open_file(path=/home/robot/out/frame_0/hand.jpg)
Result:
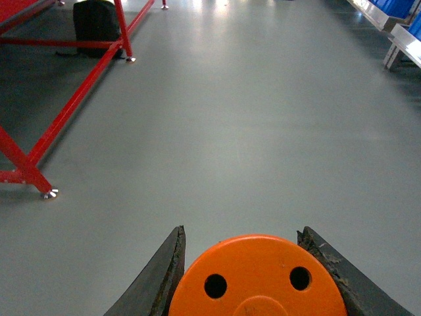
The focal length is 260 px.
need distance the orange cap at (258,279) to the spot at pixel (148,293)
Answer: 2.8 cm
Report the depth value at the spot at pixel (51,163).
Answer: 145.5 cm
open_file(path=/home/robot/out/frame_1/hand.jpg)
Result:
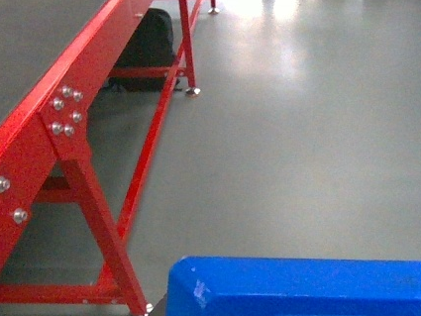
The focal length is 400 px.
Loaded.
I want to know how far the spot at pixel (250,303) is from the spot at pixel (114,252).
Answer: 99.6 cm
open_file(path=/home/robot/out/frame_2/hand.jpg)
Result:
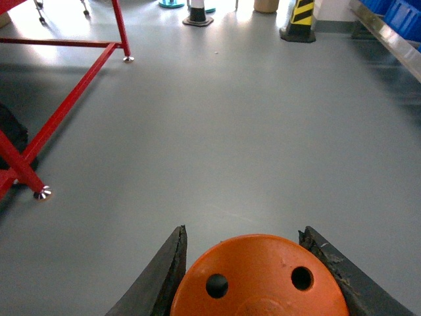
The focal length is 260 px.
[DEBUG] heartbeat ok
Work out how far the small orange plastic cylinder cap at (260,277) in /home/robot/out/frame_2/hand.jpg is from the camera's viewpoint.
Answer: 6.7 cm
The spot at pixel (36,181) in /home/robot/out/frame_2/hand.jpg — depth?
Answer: 122.7 cm
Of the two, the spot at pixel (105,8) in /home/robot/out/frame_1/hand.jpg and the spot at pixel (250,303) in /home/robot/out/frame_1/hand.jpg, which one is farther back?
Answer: the spot at pixel (105,8) in /home/robot/out/frame_1/hand.jpg
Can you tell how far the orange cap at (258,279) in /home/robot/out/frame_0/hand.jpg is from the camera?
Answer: 6.9 cm
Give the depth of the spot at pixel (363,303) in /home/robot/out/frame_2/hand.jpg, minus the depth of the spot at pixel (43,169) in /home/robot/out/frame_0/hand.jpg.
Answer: -136.5 cm
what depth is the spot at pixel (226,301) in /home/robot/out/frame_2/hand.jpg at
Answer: 6.5 cm
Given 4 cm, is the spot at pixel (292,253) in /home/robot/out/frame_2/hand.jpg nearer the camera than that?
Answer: no
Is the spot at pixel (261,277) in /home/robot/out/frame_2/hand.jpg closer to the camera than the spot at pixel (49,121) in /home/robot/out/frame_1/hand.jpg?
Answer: yes
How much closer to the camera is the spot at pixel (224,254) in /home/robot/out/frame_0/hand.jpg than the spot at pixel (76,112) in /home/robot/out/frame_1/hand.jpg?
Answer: 69.0 cm
